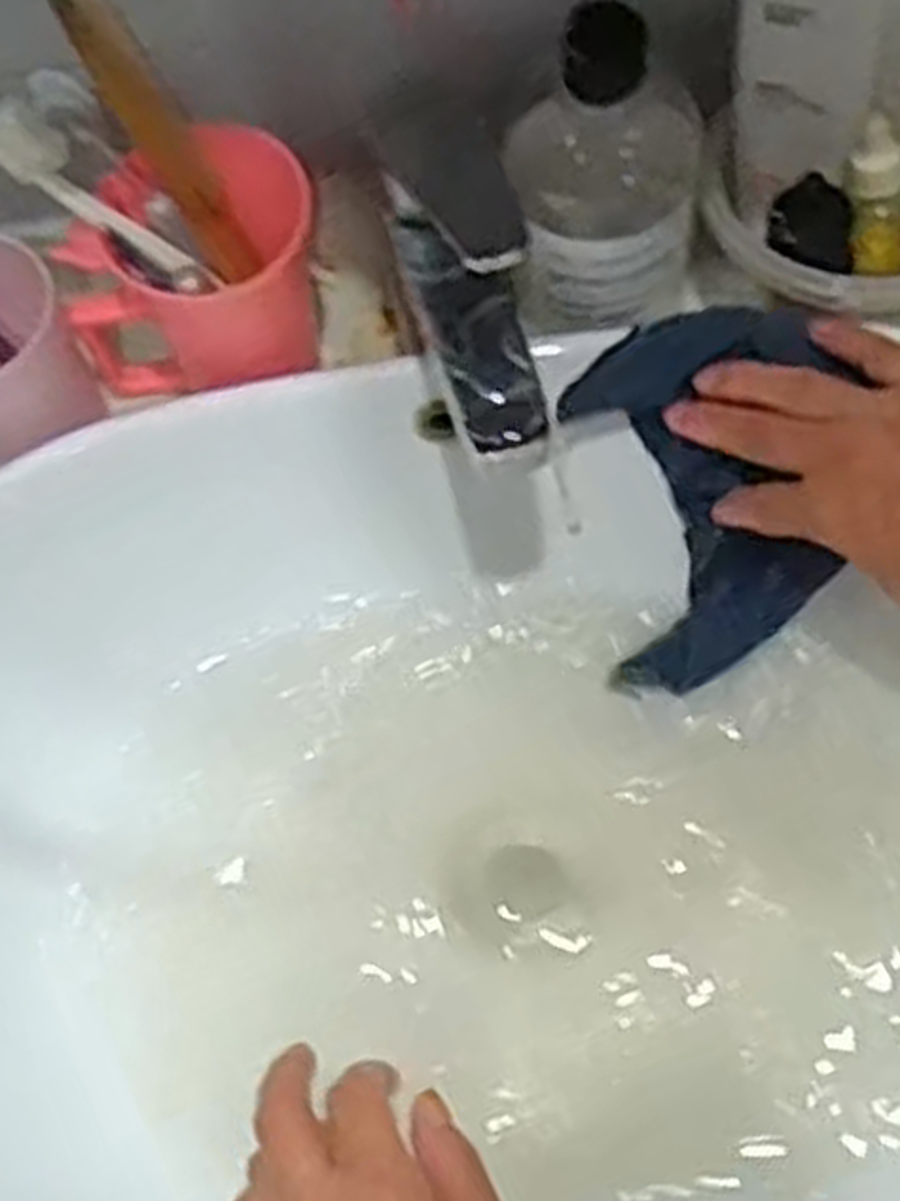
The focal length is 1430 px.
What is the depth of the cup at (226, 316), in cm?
61.5
